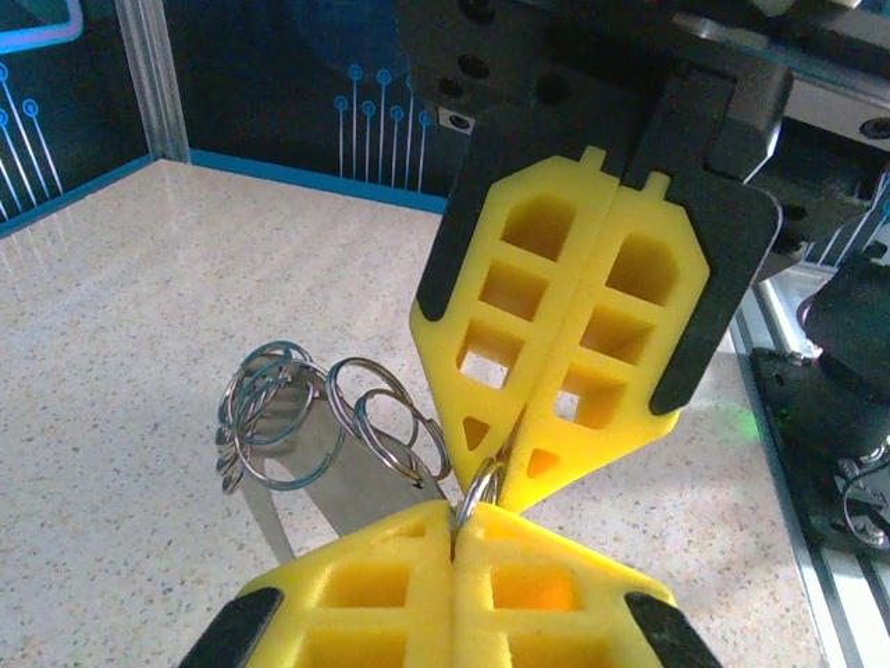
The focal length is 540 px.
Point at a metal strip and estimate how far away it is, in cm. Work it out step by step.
Location: (143, 24)
Edge pixels: (133, 84), (176, 76)
Size in pixels = √((176 − 133)² + (84 − 76)²) = 44 px
Real size ≈ 5.3 cm
Distance from the camera = focal length × real size / size in pixels = 540 × 5.3 / 44 = 65.0 cm
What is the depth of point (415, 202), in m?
0.69
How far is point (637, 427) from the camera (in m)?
0.09
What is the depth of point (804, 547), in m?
0.34
